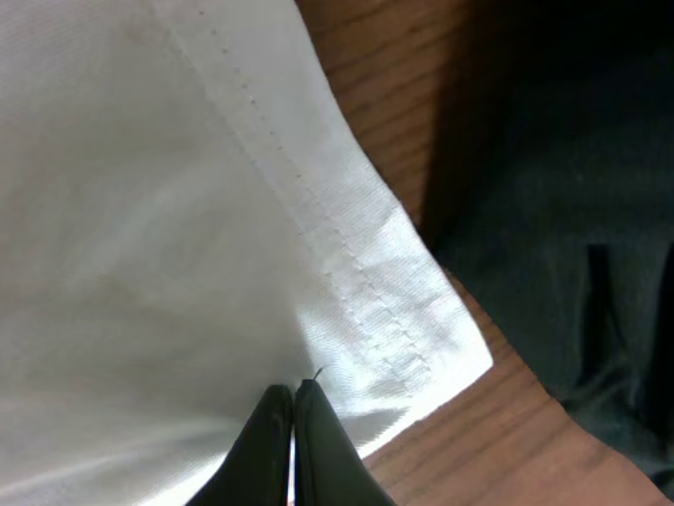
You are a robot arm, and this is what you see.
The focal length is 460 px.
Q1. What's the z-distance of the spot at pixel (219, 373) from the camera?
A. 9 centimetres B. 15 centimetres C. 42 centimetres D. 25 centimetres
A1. A

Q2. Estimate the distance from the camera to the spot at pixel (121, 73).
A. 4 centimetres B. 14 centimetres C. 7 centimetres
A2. C

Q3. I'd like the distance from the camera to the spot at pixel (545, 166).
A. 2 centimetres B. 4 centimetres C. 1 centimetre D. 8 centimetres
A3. D

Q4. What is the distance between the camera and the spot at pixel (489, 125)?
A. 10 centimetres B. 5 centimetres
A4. A

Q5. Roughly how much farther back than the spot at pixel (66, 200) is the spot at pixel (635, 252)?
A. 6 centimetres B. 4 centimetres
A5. B

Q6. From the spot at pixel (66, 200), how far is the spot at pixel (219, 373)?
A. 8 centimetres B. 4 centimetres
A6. B

